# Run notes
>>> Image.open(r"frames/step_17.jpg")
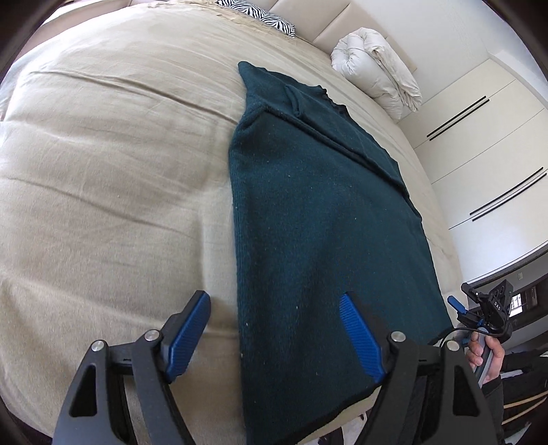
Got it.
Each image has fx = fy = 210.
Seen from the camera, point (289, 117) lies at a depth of 24 cm.
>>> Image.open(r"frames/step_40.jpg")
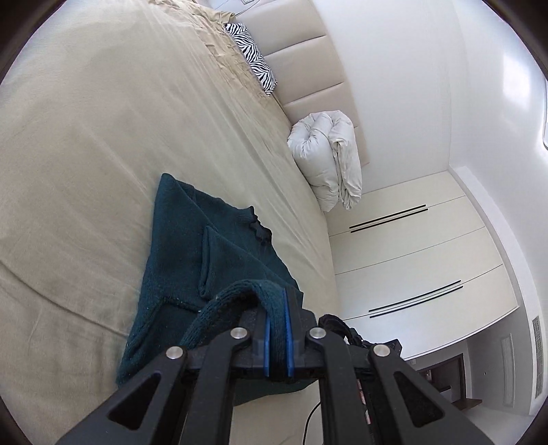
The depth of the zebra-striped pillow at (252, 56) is 91 cm.
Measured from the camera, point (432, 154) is 180 cm away.
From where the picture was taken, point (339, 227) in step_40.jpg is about 231 cm away.
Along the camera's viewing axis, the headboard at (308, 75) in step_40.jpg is 121 cm out.
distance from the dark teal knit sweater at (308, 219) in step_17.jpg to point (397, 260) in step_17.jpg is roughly 18 cm
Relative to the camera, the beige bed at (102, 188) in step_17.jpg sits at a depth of 10 cm.
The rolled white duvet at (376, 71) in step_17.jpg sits 85 cm from the camera.
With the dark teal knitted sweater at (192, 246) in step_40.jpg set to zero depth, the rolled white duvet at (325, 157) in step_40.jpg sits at 94 cm.
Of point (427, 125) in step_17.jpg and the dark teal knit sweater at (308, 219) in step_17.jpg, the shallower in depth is the dark teal knit sweater at (308, 219) in step_17.jpg.
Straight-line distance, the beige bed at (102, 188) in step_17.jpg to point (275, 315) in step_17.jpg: 14 cm.
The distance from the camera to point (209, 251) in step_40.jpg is 26 cm.
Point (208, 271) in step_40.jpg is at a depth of 25 cm.
